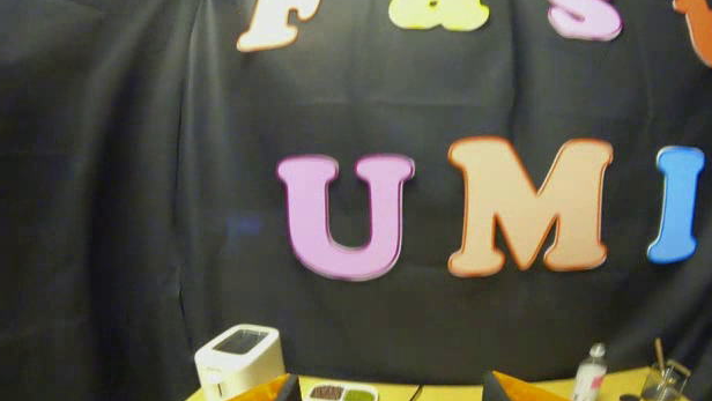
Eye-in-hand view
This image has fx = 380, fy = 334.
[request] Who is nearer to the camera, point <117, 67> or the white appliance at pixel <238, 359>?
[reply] Point <117, 67> and the white appliance at pixel <238, 359> differ in depth, and the closer of them is the white appliance at pixel <238, 359>.
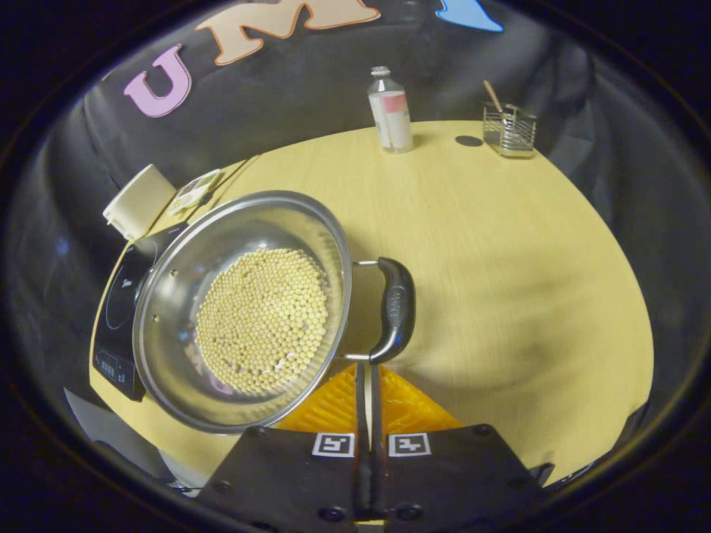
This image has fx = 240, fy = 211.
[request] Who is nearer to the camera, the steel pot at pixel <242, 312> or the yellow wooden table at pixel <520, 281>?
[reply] The steel pot at pixel <242, 312> and the yellow wooden table at pixel <520, 281> differ in depth, and the closer of them is the yellow wooden table.
